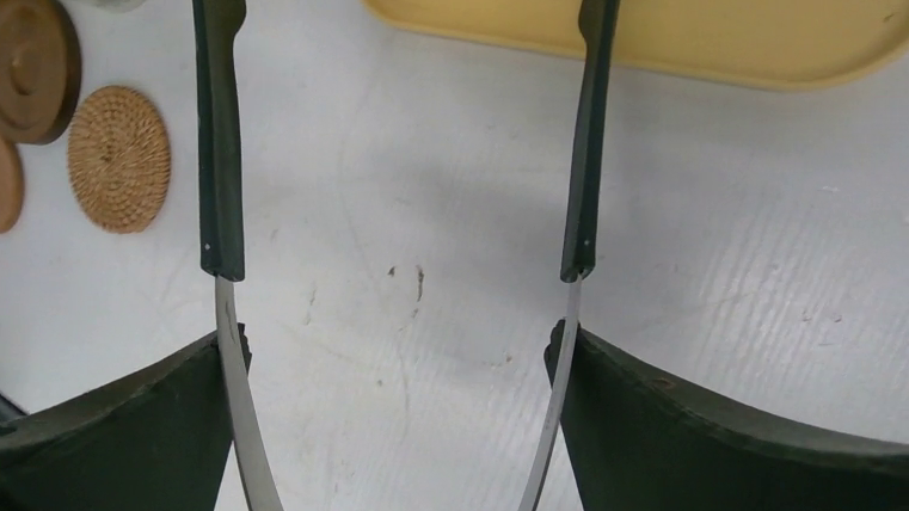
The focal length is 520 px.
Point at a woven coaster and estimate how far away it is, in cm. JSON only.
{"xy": [118, 147], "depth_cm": 33.9}
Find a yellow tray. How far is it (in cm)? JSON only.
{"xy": [784, 35], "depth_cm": 18.3}
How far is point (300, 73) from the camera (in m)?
0.277
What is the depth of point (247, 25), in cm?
28.9
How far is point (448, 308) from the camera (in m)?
0.253
